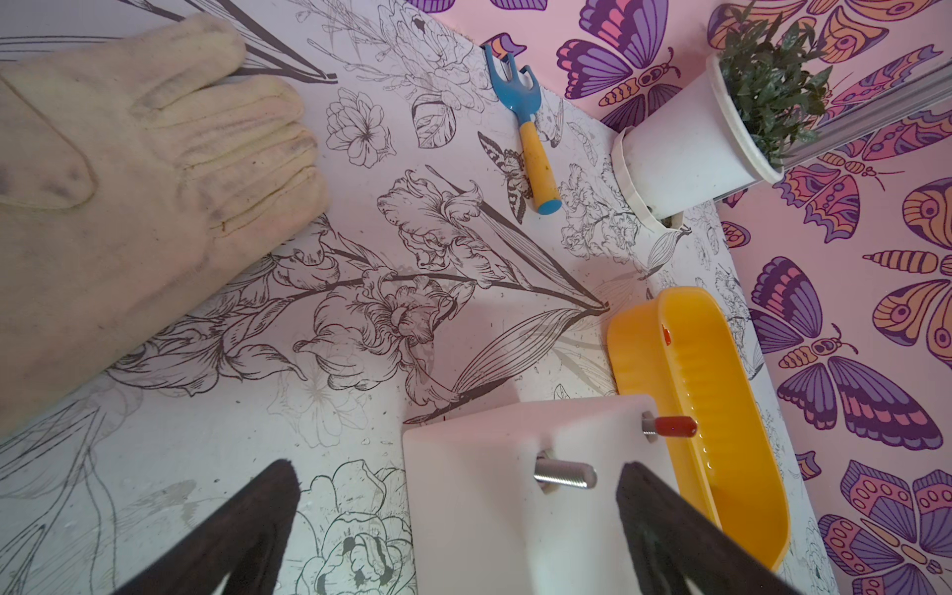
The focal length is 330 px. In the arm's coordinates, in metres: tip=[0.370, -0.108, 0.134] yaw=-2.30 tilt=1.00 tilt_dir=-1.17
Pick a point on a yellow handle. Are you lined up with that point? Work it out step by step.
Yellow handle: at (547, 201)
Where the gripper would land if lowered vertically: (341, 462)
Gap right in the image ≈ 0.168 m
Gap up in the image ≈ 0.219 m
Image right, in the arm's axes = (cos(yaw), sin(yaw)) = (cos(-2.30), sin(-2.30)) = (-0.666, -0.746)
Image up, in the arm's axes = (-sin(yaw), cos(yaw)) = (0.746, -0.666)
Move = gap right × image right + gap up × image up = 0.168 × (-0.666, -0.746) + 0.219 × (0.746, -0.666) = (0.051, -0.271) m
Target = tip + move = (0.370, -0.108) + (0.051, -0.271) = (0.421, -0.379) m
Length of the move = √(0.051² + (-0.271)²) = 0.276 m
Lined up (within 0.02 m)? 0.276 ≥ 0.02, so no
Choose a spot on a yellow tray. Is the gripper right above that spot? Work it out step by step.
Yellow tray: at (685, 368)
Where the gripper would land if lowered vertically: (341, 462)
Gap right in the image ≈ 0.408 m
Gap up in the image ≈ 0.085 m
Image right, in the arm's axes = (cos(yaw), sin(yaw)) = (cos(-2.30), sin(-2.30)) = (-0.666, -0.746)
Image up, in the arm's axes = (-sin(yaw), cos(yaw)) = (0.746, -0.666)
Move = gap right × image right + gap up × image up = 0.408 × (-0.666, -0.746) + 0.085 × (0.746, -0.666) = (-0.208, -0.361) m
Target = tip + move = (0.370, -0.108) + (-0.208, -0.361) = (0.162, -0.469) m
Length of the move = √((-0.208)² + (-0.361)²) = 0.417 m
Lined up (within 0.02 m)? 0.417 ≥ 0.02, so no
